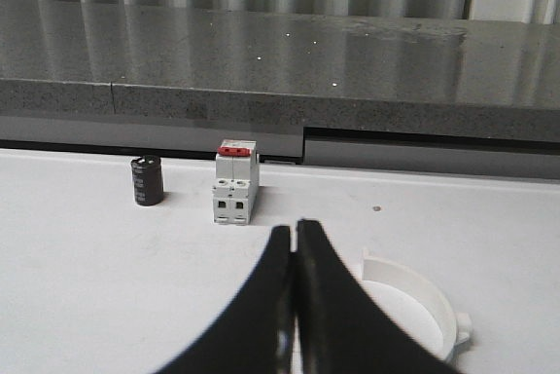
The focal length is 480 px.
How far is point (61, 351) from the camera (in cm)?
33.1
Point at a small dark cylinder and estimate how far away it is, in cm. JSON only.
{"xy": [147, 180], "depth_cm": 49.2}
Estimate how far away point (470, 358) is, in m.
0.336
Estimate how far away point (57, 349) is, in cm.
33.2
